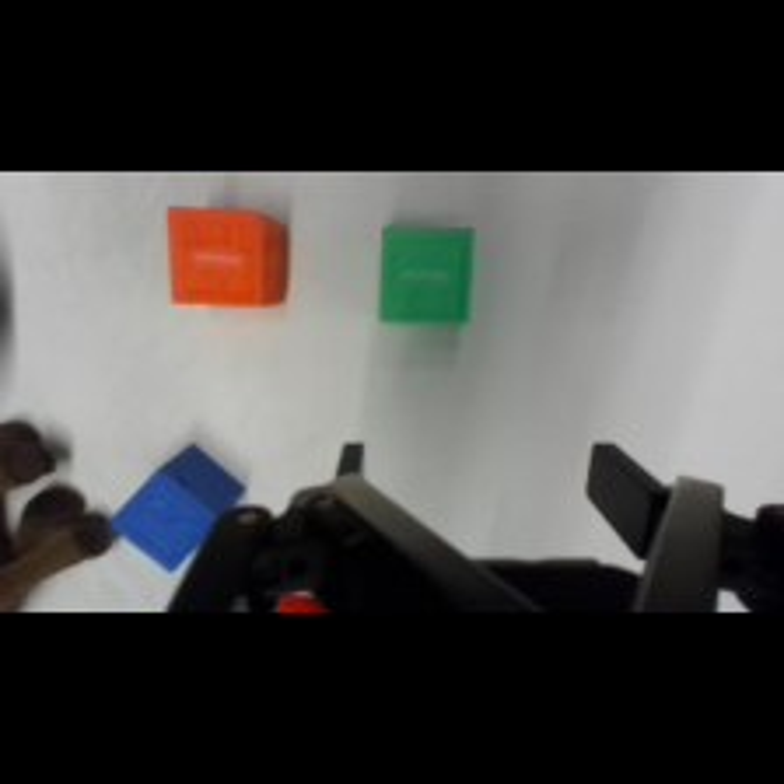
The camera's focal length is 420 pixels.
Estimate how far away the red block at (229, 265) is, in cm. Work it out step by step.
True size ≈ 5.3 cm
Opposite edges: (229, 211), (229, 306)
Apparent size = 306 - 211 = 95 px
Distance from the camera = focal length × true size / apparent size = 420 × 5.3 / 95 = 23.4 cm
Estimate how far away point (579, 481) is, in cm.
33.2
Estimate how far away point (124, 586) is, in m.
0.345
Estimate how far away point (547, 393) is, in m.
0.317
